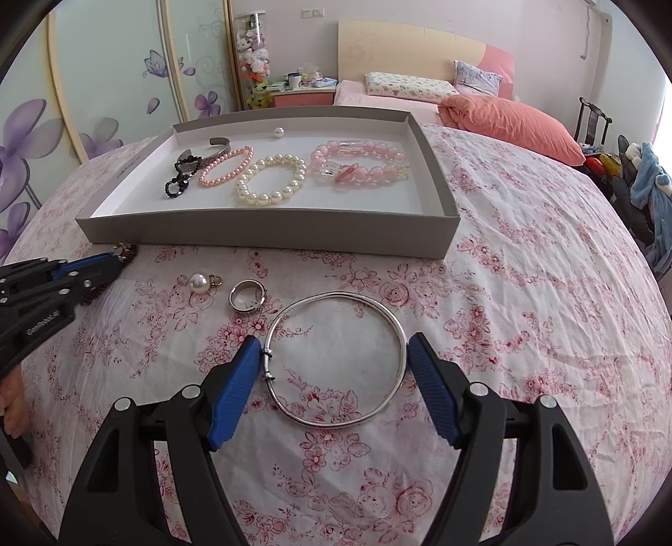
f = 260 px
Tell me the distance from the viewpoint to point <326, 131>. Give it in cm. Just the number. 27.2
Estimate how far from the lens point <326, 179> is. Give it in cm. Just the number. 20.8
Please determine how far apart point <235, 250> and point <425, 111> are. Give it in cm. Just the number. 147.6
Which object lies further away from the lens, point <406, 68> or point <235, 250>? point <406, 68>
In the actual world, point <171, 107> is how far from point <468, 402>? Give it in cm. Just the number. 172.4
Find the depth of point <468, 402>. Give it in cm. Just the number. 6.5
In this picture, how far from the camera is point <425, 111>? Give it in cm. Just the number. 119.2
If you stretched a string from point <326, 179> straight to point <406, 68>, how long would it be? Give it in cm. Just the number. 203.0
